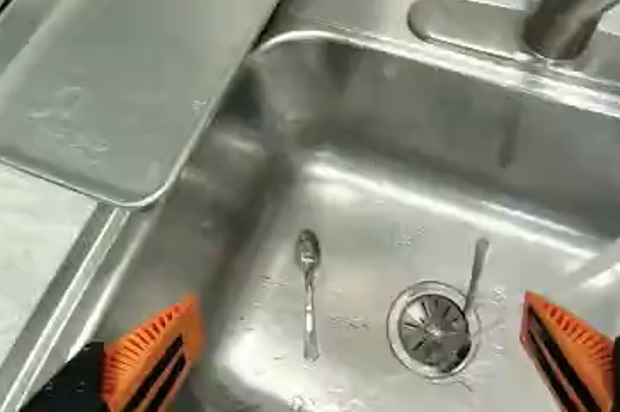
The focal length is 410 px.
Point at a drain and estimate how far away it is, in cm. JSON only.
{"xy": [431, 331], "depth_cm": 50.7}
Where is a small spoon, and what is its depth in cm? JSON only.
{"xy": [310, 280], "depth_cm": 52.1}
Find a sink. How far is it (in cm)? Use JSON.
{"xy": [360, 196], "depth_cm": 54.4}
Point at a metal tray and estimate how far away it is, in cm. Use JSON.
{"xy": [123, 41], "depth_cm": 38.6}
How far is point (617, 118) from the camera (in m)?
0.35
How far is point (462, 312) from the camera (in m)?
0.51
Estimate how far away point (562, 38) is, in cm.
33.0
